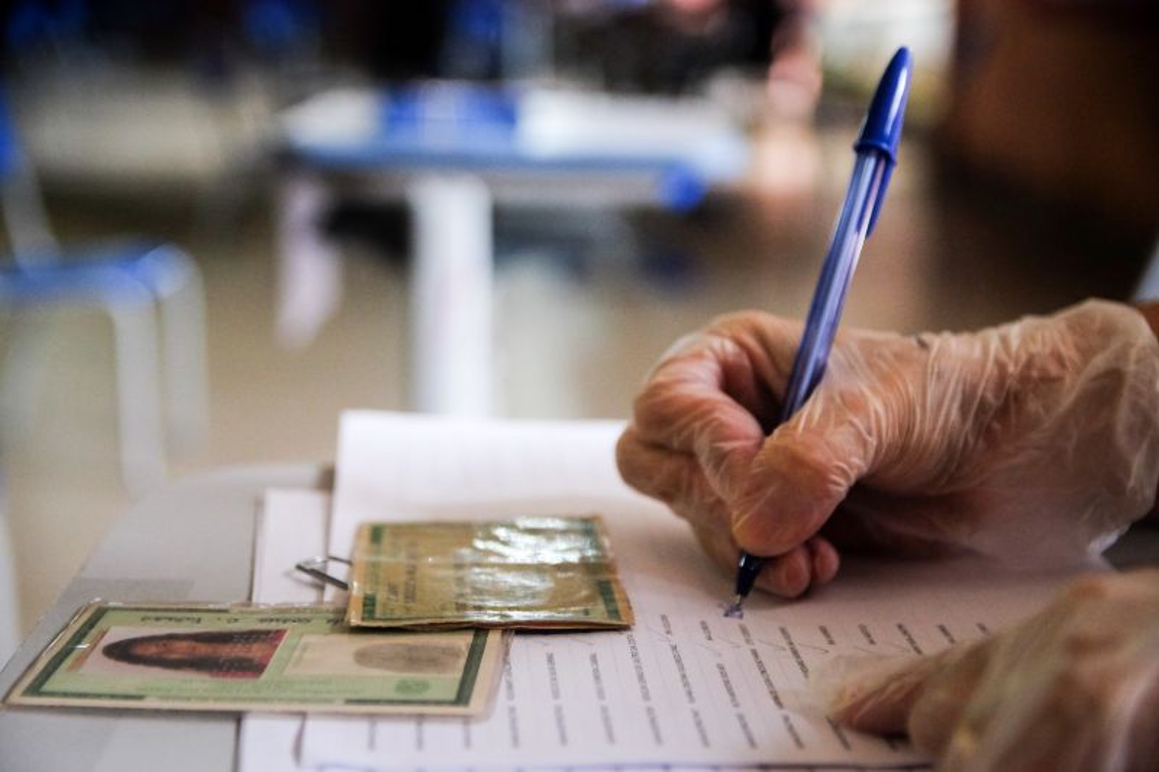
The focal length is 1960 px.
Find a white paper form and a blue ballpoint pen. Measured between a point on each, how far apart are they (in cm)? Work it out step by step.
White paper form: at (672, 633), depth ≈ 50.0 cm
Blue ballpoint pen: at (843, 257), depth ≈ 52.7 cm
Offset in the image plane ≈ 10.9 cm
Depth offset = 52.7 − 50.0 = 2.7 cm
Distance = √(offset in the image plane² + depth offset²) = √(10.9² + 2.7²) = 11.2 cm
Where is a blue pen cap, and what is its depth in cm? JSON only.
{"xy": [887, 119], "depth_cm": 51.9}
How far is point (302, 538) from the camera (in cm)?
56.2
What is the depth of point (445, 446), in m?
0.647
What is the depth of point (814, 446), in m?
0.503
